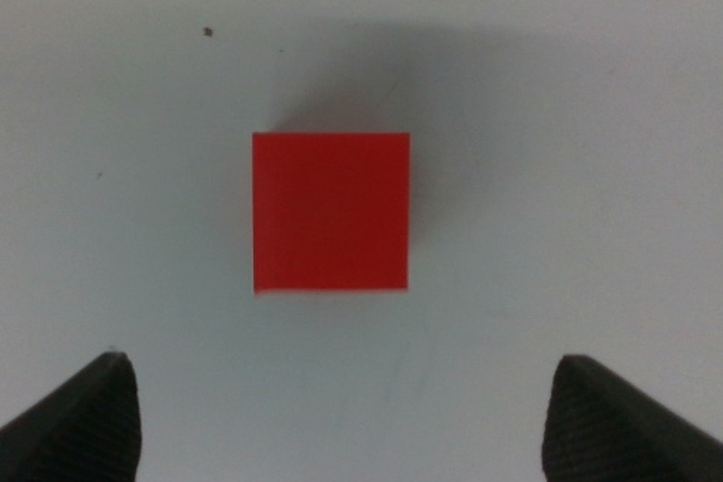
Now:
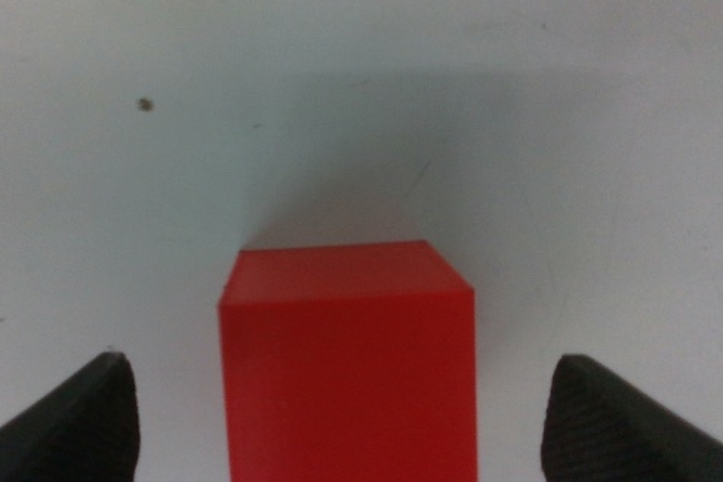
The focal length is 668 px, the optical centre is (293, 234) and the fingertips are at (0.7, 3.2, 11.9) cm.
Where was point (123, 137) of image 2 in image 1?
[191, 53]
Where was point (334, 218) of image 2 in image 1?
[329, 119]
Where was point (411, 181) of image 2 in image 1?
[382, 96]
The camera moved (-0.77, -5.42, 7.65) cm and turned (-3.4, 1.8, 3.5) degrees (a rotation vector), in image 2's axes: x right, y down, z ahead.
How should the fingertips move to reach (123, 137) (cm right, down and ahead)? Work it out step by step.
In image 1: (191, 53)
Lens distortion: small
Without the rotation = (191, 53) rotated by (3.4, -1.8, -3.5) degrees = (155, 16)
Disparity in y = 16 - 137 = -121 px
Pixels from centre = 16 - 234 = -218 px
Depth = (focal length * move down - pixels from centre * move ahead) / disparity = (668 * (-5.42) - (-218) * 7.65) / (-121) = (-3620.56 - (-1667.7)) / (-121) = -1952.86 / (-121) = 16.1 cm
Right of the camera = (x - centre x) * depth / focal length = (123 - 293) * 16.1 / 668 = -4.1 cm
Down from the camera = (y - centre y) * depth / focal length = (137 - 234) * 16.1 / 668 = -2.3 cm
Offset = (right, down, depth) - fingertips = (-4.1, -2.3, 16.1) - (0.7, 3.2, 11.9) = (-4.8, -5.5, 4.2) cm
Between the fingers? no
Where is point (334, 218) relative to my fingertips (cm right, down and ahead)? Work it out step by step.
In image 1: (329, 119)
Lens distortion: small
Without the rotation = (329, 119) rotated by (3.4, -1.8, -3.5) degrees = (300, 77)
Disparity in y = 77 - 218 = -141 px
Pixels from centre = 77 - 234 = -157 px
Depth = (focal length * move down - pixels from centre * move ahead) / disparity = (668 * (-5.42) - (-157) * 7.65) / (-141) = (-3620.56 - (-1201.05)) / (-141) = -2419.51 / (-141) = 17.2 cm
Right of the camera = (x - centre x) * depth / focal length = (334 - 293) * 17.2 / 668 = 1.1 cm
Down from the camera = (y - centre y) * depth / focal length = (218 - 234) * 17.2 / 668 = -0.4 cm
Offset = (right, down, depth) - fingertips = (1.1, -0.4, 17.2) - (0.7, 3.2, 11.9) = (0.4, -3.6, 5.3) cm
Between the fingers? no
